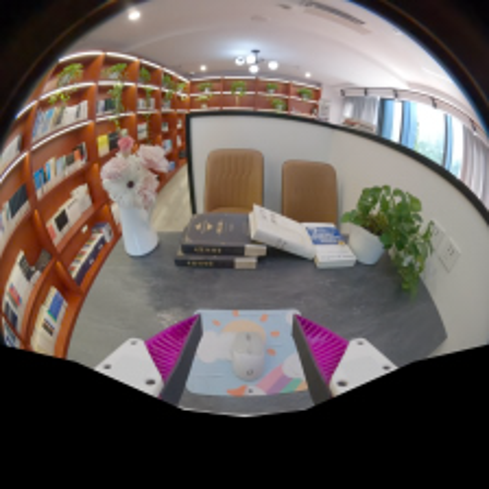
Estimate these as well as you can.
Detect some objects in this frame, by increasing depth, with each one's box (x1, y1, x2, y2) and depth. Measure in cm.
1. colorful mouse pad: [186, 310, 308, 397], 30.4 cm
2. white computer mouse: [231, 332, 264, 382], 32.4 cm
3. pink flower: [118, 135, 133, 157], 33.7 cm
4. pink flower: [138, 144, 168, 172], 38.1 cm
5. green potted plant: [341, 186, 432, 295], 47.9 cm
6. white vase: [347, 225, 384, 264], 51.9 cm
7. dark hardcover book: [175, 249, 258, 269], 52.5 cm
8. white vase: [118, 205, 159, 255], 53.4 cm
9. white book: [249, 205, 317, 260], 53.6 cm
10. dark hardcover book: [181, 212, 266, 258], 55.4 cm
11. white book: [303, 223, 356, 269], 56.5 cm
12. brown chair: [282, 159, 338, 225], 110.1 cm
13. brown chair: [203, 148, 264, 214], 130.8 cm
14. green potted plant: [297, 87, 312, 100], 318.7 cm

